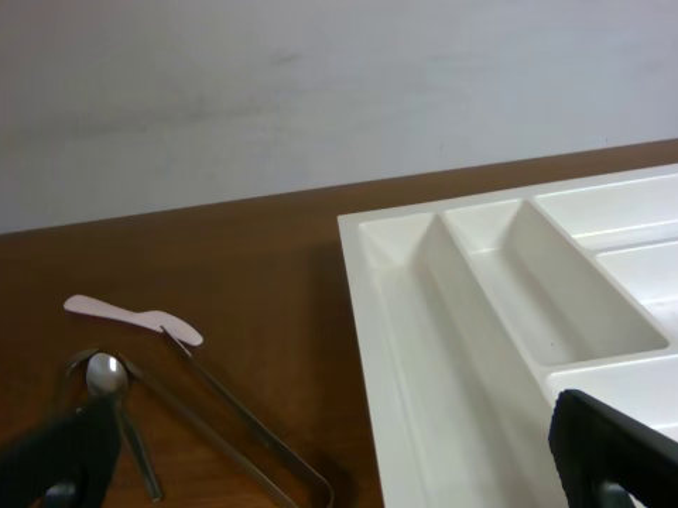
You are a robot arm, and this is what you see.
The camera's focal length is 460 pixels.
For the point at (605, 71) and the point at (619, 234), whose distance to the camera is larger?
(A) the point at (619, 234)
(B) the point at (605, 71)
B
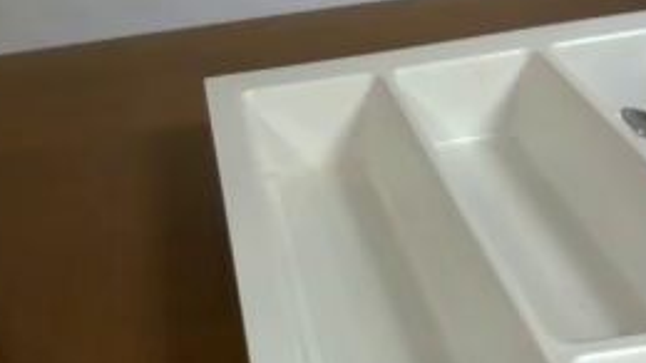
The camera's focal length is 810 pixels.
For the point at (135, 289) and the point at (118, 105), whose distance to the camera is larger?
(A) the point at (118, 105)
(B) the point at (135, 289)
A
